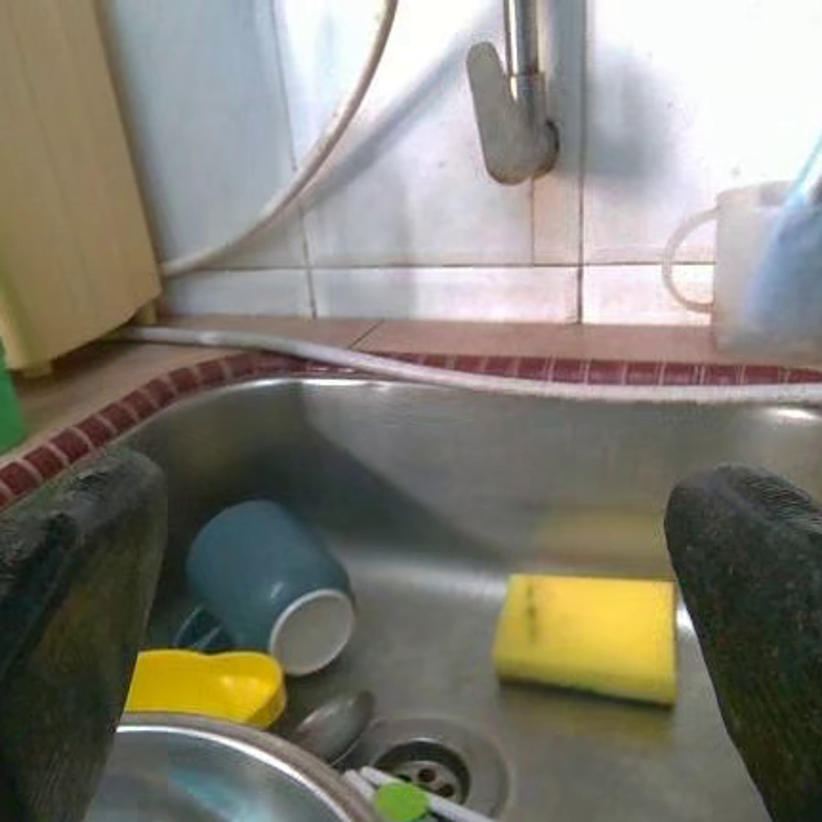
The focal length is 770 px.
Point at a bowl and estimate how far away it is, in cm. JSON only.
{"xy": [212, 819], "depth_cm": 16.8}
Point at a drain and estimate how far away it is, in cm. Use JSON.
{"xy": [433, 754], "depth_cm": 40.4}
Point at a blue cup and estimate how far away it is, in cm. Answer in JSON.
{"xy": [271, 590], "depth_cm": 43.0}
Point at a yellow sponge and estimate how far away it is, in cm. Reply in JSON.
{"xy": [582, 634], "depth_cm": 42.2}
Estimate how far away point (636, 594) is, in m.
0.434
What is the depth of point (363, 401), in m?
0.478
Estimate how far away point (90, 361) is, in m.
0.534
